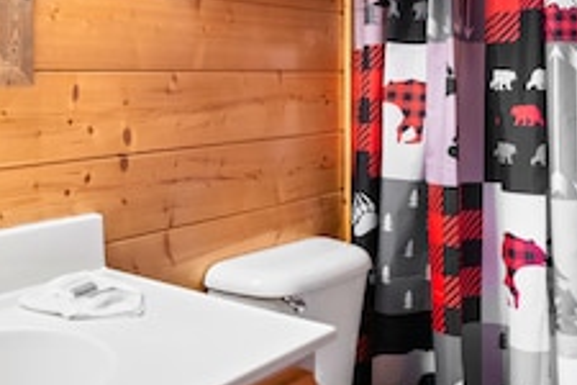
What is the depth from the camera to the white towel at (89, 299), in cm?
113.4
